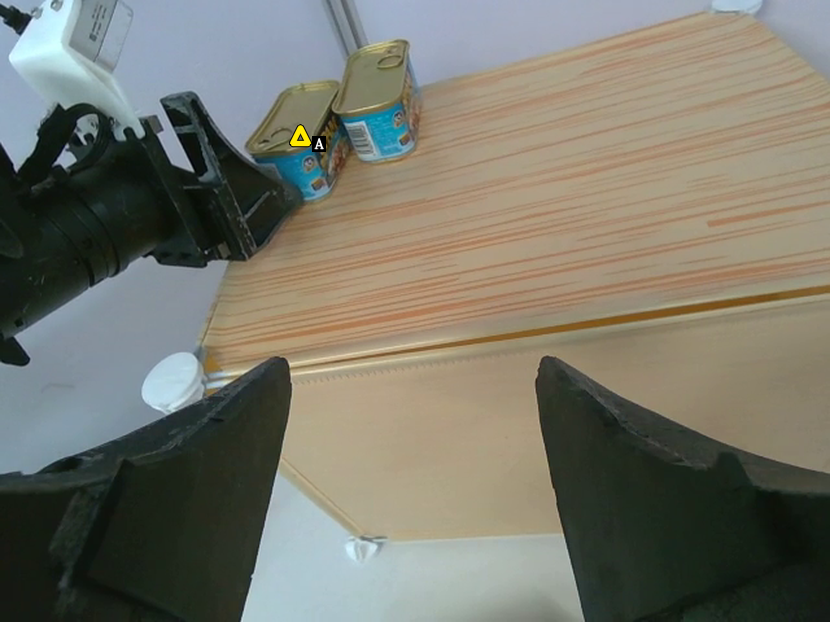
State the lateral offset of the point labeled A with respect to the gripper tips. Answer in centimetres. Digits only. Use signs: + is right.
-8.3
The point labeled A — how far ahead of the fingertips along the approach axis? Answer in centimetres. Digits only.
25.0
